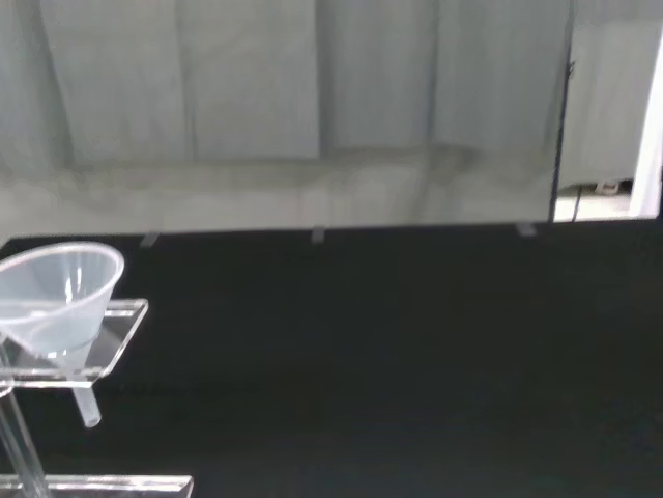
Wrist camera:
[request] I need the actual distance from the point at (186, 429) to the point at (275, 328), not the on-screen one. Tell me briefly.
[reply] approx 16.8 cm
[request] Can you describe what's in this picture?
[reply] A translucent funnel sits in a clear stand at the left of a black surface, with grey curtain-like panels behind it.
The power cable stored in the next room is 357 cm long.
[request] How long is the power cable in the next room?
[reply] The power cable is 357 cm long.
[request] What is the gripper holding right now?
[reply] Nothing that can be seen
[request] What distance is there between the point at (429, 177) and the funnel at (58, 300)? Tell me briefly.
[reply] ~101.6 cm
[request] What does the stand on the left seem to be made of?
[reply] It looks like clear plastic, possibly acrylic.
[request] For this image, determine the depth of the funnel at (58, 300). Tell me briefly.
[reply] 39.5 cm, roughly.
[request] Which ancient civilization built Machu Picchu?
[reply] Machu Picchu was built by the Inca.
